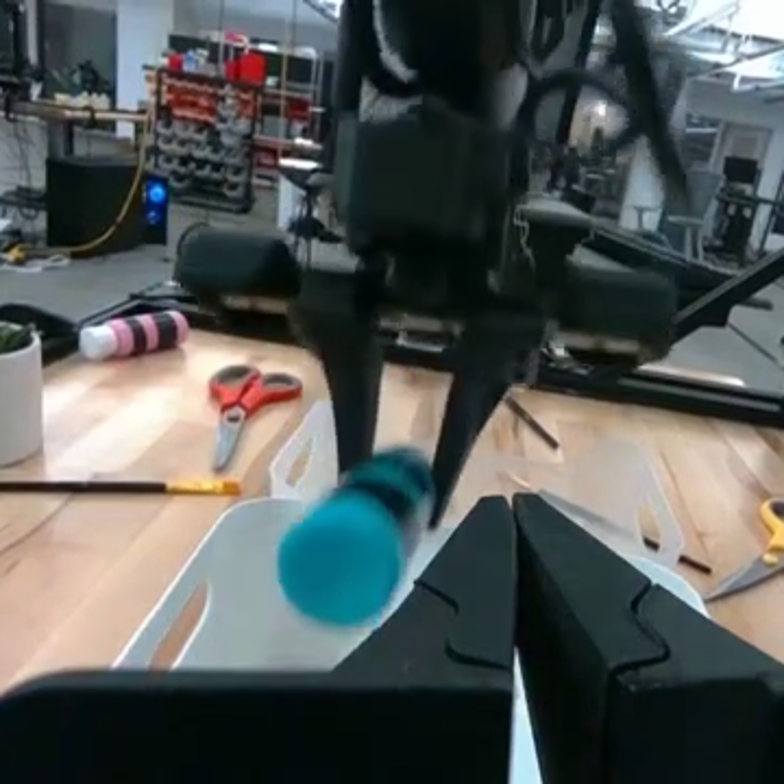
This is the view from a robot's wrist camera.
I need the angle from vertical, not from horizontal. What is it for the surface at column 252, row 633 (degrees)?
about 19 degrees
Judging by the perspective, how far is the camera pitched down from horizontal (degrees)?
about 21 degrees
